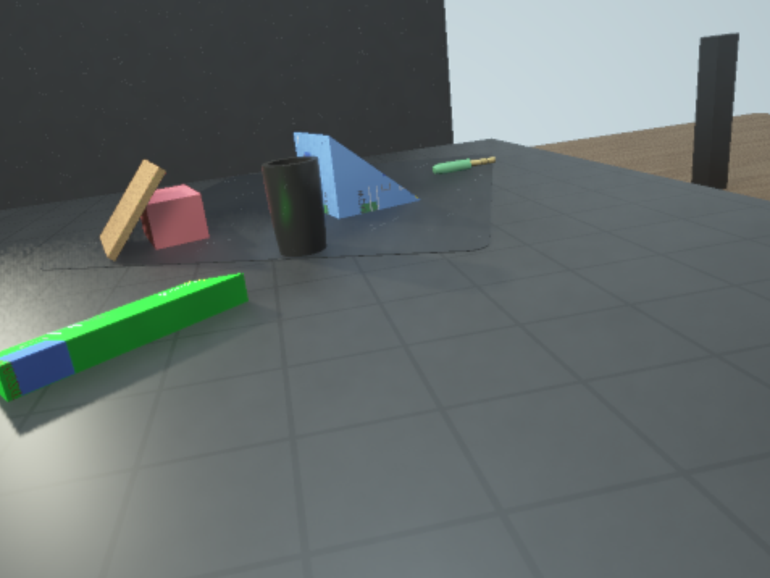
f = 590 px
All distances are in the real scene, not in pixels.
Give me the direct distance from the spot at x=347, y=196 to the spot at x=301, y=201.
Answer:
10.9 cm
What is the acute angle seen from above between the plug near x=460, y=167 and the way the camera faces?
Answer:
76°
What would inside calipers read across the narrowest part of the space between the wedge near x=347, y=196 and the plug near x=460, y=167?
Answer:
7.2 cm
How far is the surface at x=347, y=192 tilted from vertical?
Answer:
0°
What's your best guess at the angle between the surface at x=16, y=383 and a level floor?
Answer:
90°
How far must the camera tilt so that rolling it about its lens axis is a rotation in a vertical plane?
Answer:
21°
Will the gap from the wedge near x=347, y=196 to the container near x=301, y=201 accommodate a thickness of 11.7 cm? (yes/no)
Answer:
no
